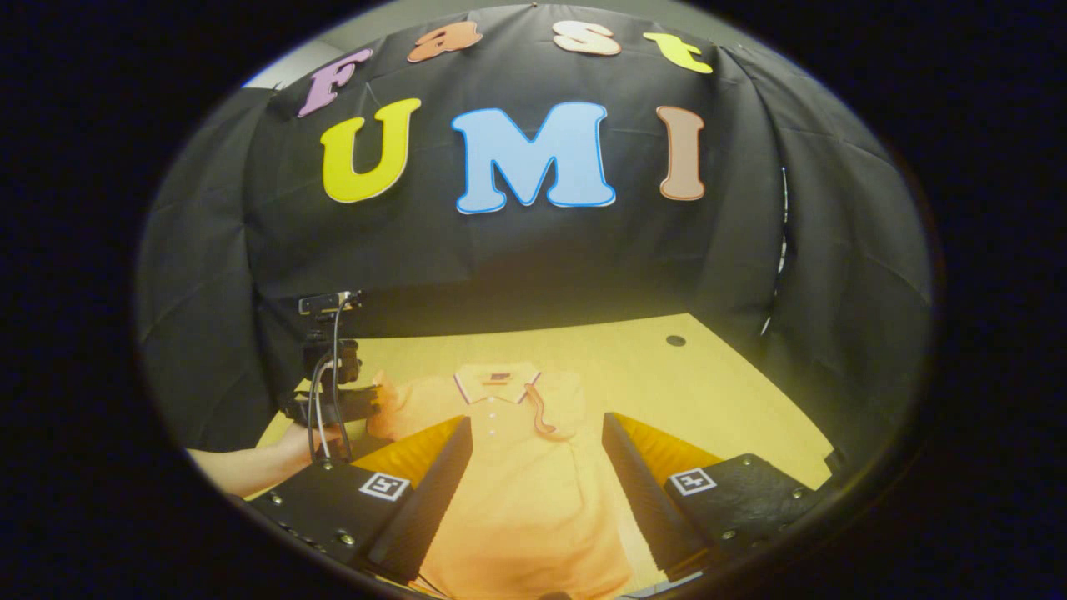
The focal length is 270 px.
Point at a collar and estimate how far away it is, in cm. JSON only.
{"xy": [483, 380], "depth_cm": 51.5}
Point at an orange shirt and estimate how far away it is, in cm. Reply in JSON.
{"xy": [523, 472], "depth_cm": 30.9}
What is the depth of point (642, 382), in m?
0.483
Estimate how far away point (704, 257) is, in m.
0.644
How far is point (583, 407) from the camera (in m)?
0.435
